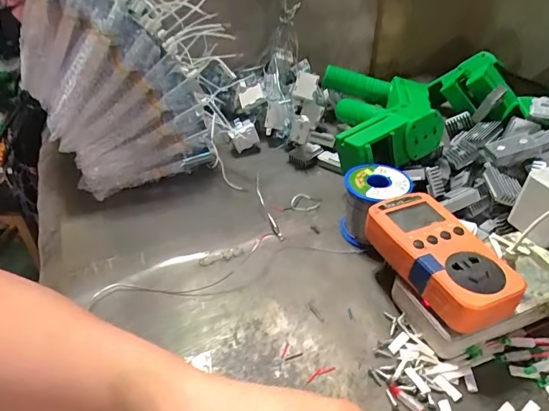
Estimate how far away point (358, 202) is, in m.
0.405
